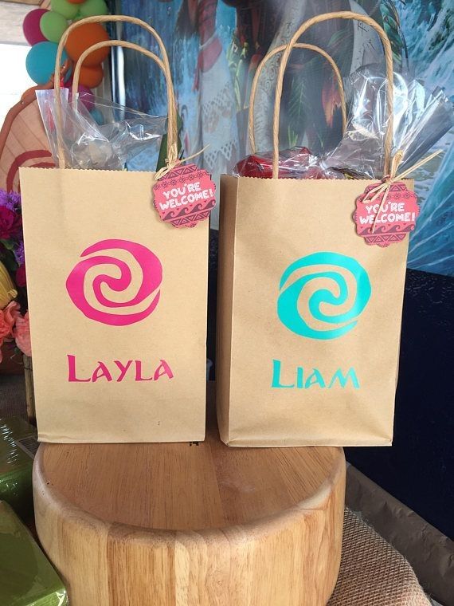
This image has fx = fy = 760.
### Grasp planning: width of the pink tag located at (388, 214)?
0.049 m

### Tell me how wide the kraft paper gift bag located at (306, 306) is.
0.146 m

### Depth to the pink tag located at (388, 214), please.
0.587 m

